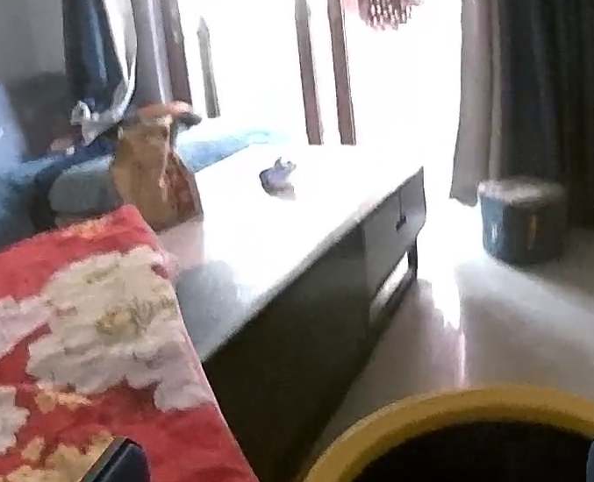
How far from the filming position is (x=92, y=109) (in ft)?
8.978

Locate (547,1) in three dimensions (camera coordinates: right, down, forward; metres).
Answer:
(0.868, -0.896, 1.674)

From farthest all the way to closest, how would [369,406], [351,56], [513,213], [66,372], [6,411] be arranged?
[351,56]
[513,213]
[369,406]
[66,372]
[6,411]

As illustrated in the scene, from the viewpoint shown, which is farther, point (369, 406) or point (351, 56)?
point (351, 56)

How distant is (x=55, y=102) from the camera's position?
301.3cm

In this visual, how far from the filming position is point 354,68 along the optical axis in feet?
8.628

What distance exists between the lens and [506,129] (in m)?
1.929

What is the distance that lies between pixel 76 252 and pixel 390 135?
7.657 ft

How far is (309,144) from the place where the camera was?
269.4 centimetres

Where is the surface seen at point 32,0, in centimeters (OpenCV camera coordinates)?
(-182.5, -166.2, 311.7)

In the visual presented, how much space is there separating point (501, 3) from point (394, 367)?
1370 mm

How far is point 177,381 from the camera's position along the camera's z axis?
0.364m

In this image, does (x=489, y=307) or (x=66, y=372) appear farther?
(x=489, y=307)

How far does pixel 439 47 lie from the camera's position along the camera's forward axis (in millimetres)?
2770

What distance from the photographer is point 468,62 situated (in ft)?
6.333

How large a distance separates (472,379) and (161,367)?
1035 millimetres

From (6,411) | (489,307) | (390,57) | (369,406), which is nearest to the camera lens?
(6,411)

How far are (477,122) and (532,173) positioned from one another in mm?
292

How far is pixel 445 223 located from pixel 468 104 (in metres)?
0.508

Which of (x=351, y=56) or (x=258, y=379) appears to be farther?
(x=351, y=56)

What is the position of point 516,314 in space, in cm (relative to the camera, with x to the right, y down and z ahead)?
(64.2, 20.9, 148.9)

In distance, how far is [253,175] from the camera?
64.32 inches

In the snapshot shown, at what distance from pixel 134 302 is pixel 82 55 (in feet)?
8.757
